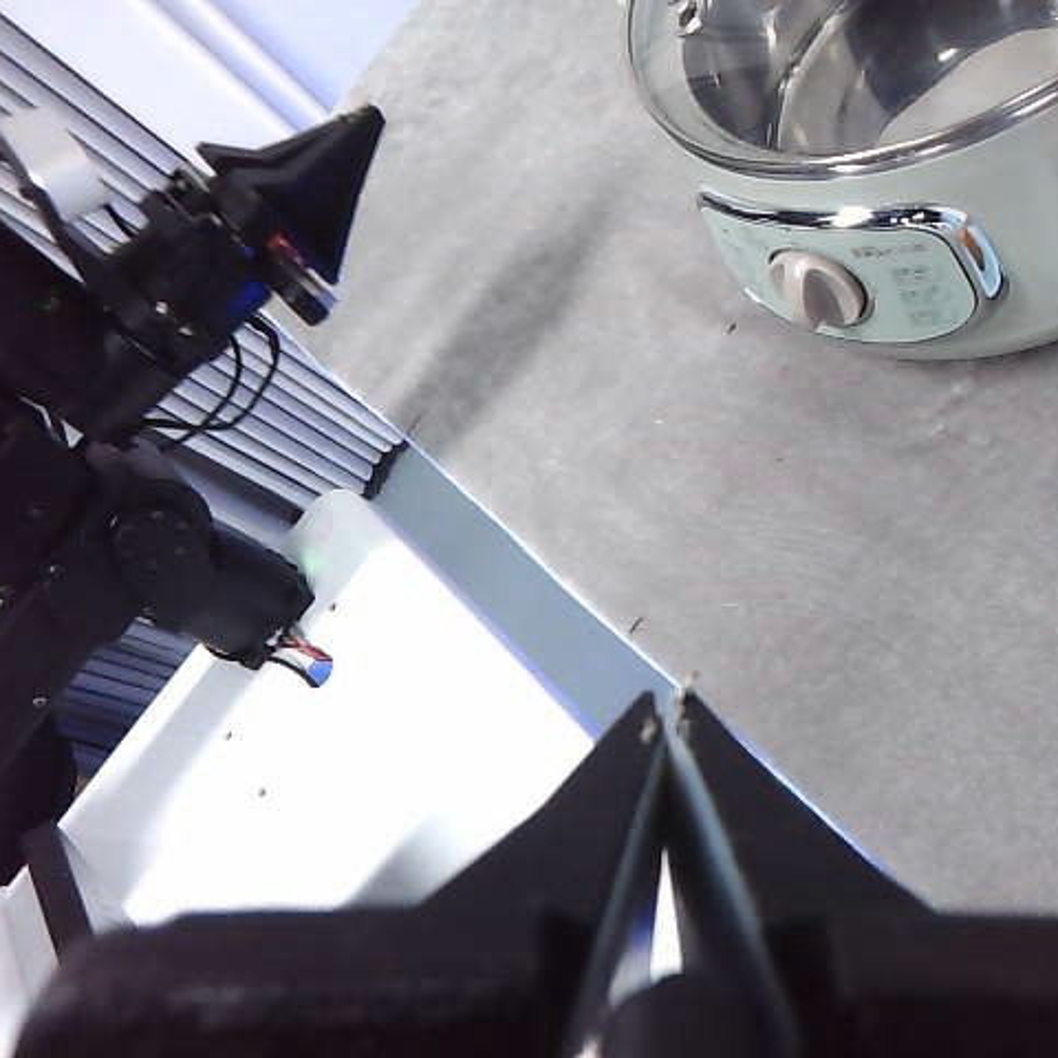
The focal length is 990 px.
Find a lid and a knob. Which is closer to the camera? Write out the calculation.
Lid: pixel (770, 87), depth: about 45.1 cm
Knob: pixel (818, 287), depth: about 36.6 cm
Depths: 36.6 < 45.1
Closer: knob
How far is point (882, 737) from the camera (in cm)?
38.1
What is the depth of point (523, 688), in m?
0.48
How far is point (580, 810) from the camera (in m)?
0.10
